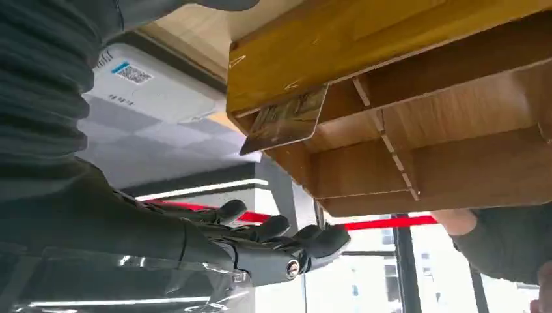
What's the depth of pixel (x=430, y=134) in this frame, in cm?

25.4

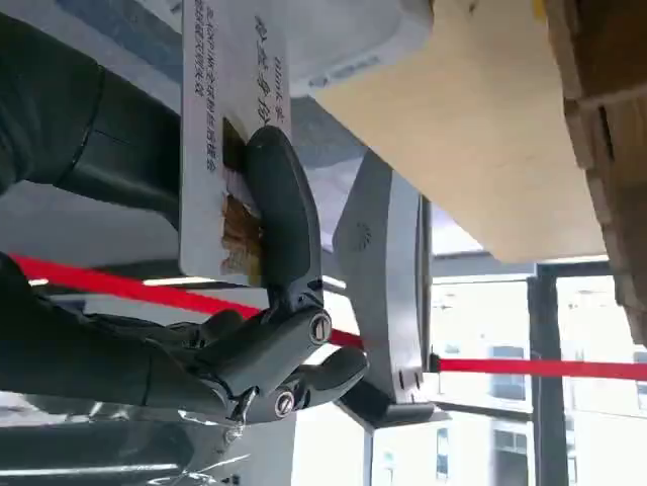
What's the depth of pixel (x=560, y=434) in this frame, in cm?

285.7

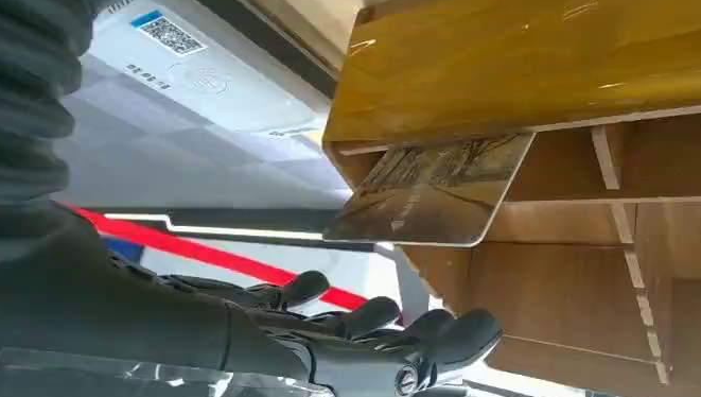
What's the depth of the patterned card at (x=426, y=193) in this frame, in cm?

13.0

